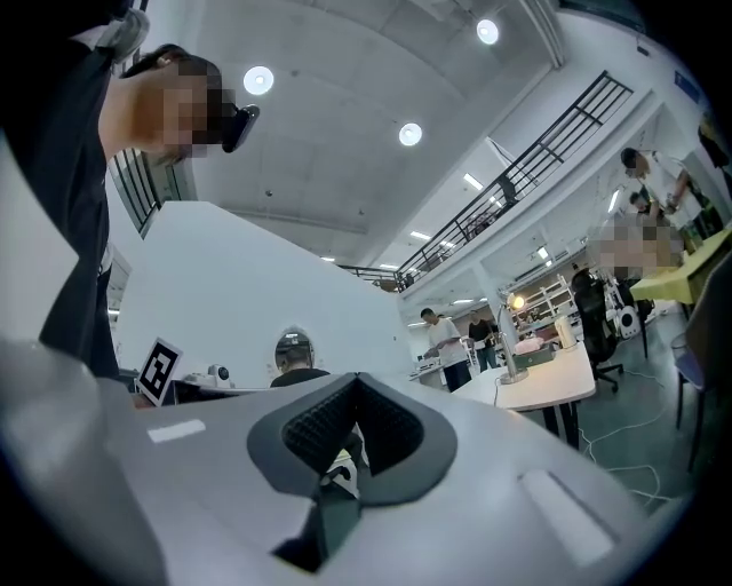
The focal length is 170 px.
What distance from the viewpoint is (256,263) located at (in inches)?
80.75

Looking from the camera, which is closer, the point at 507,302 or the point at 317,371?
the point at 507,302

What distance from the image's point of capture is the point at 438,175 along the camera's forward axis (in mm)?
3943

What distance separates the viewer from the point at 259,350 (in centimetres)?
167.4

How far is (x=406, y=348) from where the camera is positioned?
108.27 inches

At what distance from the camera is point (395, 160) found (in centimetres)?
428.0

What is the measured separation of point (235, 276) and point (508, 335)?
4.36m

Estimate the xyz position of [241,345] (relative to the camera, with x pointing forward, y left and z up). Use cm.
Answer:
(160.4, 126.9, -57.8)

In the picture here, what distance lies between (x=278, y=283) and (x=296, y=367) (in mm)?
1247

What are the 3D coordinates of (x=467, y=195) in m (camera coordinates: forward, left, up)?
(5.159, -3.779, 3.410)

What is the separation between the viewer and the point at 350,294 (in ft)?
8.66

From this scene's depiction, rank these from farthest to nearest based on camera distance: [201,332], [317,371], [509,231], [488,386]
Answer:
[509,231] > [201,332] > [317,371] > [488,386]

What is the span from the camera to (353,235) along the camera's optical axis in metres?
6.79

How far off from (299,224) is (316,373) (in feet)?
19.39

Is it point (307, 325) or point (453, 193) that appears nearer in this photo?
point (307, 325)

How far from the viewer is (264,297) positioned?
1942 millimetres

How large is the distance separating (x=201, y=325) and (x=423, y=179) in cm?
575.7
